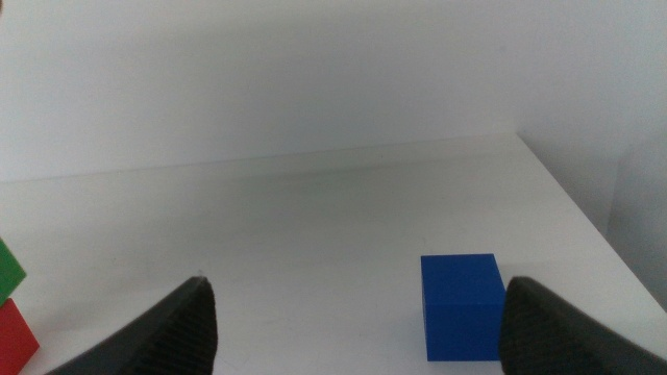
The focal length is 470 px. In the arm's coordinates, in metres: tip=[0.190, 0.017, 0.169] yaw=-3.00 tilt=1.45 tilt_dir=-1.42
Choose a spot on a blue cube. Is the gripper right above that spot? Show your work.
Blue cube: pixel (462, 281)
Where the gripper would land: below the image
Gap right in the image ≈ 0.066 m
Gap up in the image ≈ 0.151 m
Image right, in the arm's axes = (cos(yaw), sin(yaw)) = (cos(-3.00), sin(-3.00)) = (-0.990, -0.141)
Image up, in the arm's axes = (-sin(yaw), cos(yaw)) = (0.141, -0.990)
Move = gap right · image right + gap up · image up = 0.066 · (-0.990, -0.141) + 0.151 · (0.141, -0.990) = (-0.044, -0.159) m
New position = tip + move = (0.190, 0.017) + (-0.044, -0.159) = (0.146, -0.142) m
Length of the move = √((-0.044)² + (-0.159)²) = 0.165 m
Lined up (within 0.02 m)? 0.165 ≥ 0.02, so no
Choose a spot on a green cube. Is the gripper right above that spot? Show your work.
Green cube: pixel (13, 274)
Where the gripper would land: below the image
Gap right in the image ≈ -0.250 m
Gap up in the image ≈ 0.184 m
Image right, in the arm's axes = (cos(yaw), sin(yaw)) = (cos(-3.00), sin(-3.00)) = (-0.990, -0.141)
Image up, in the arm's axes = (-sin(yaw), cos(yaw)) = (0.141, -0.990)
Move = gap right · image right + gap up · image up = -0.250 · (-0.990, -0.141) + 0.184 · (0.141, -0.990) = (0.273, -0.147) m
New position = tip + move = (0.190, 0.017) + (0.273, -0.147) = (0.463, -0.130) m
Length of the move = √(0.273² + (-0.147)²) = 0.310 m
Lined up (within 0.02 m)? 0.310 ≥ 0.02, so no
